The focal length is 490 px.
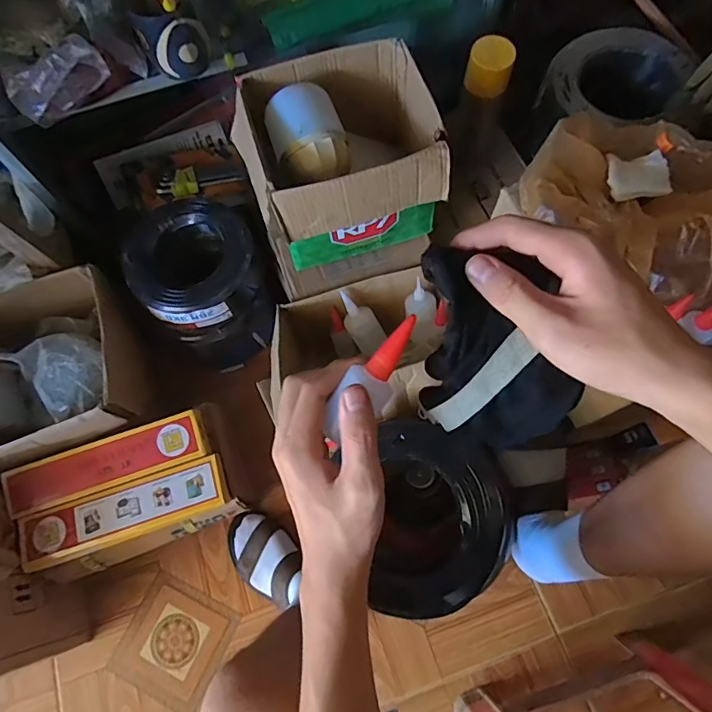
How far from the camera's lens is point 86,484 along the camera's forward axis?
747 mm

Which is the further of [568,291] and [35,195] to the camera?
[35,195]

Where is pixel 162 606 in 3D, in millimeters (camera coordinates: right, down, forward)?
(-329, 426, 834)

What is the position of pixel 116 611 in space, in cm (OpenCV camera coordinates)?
(-40.8, 43.6, 83.8)

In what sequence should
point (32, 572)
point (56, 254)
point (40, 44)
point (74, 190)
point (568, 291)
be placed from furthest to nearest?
point (74, 190) → point (56, 254) → point (32, 572) → point (40, 44) → point (568, 291)

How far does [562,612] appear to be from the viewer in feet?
2.67

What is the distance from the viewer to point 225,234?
0.83 metres

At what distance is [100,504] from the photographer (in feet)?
2.40

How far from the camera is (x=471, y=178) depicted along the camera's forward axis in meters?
0.85

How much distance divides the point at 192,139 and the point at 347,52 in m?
0.47

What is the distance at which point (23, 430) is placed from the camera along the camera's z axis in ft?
2.56

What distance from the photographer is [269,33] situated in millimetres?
706

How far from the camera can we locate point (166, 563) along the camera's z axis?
0.86m

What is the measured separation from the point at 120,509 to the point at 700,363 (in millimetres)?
751

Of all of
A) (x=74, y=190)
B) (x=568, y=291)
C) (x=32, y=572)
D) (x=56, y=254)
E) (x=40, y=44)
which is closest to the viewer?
(x=568, y=291)

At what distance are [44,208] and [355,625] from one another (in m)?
0.79

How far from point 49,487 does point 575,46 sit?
1033 mm

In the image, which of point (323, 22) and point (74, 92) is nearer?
point (74, 92)

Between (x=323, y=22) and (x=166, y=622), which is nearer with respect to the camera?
(x=323, y=22)

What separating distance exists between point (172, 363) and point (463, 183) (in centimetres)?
62.1

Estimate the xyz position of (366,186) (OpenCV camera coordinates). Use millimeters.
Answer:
(12, -203, 586)

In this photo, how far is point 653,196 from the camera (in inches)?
19.86

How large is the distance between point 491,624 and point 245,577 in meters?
0.41
